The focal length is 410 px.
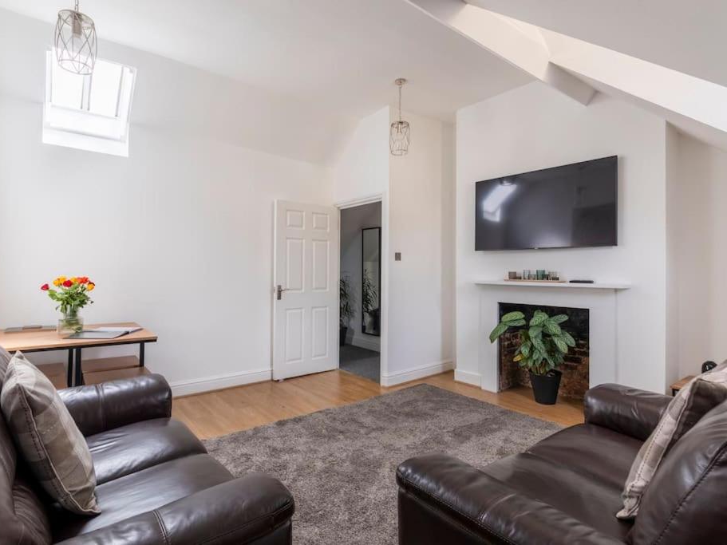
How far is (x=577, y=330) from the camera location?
149 inches

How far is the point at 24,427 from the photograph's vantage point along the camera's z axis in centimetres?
105

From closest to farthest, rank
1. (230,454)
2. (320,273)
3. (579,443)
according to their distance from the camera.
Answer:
(579,443) < (230,454) < (320,273)

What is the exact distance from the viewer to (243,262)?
426 cm

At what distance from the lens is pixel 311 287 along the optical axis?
15.3 ft

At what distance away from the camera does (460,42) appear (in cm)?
312

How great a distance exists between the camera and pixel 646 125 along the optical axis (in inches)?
127

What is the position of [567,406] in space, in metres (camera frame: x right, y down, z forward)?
(1.76, 1.16, 3.61)

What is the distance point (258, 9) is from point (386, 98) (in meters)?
1.73

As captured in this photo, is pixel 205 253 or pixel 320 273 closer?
pixel 205 253

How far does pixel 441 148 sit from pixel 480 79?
1154mm

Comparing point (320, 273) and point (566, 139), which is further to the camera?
point (320, 273)

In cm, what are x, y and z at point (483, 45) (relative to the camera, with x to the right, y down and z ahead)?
(77, -146, 268)

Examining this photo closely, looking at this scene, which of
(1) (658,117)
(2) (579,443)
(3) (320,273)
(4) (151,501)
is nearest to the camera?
(4) (151,501)

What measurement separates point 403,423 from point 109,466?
2.15 metres

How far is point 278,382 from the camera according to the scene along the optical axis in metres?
4.34

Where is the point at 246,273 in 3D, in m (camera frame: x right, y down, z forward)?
(-1.24, 0.01, 4.29)

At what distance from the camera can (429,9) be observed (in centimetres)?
231

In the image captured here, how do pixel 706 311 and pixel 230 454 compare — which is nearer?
pixel 230 454

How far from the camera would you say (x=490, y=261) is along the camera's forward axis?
417 centimetres

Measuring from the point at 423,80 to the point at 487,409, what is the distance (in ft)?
9.60

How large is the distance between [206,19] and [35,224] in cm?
205

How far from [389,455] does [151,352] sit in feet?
7.77
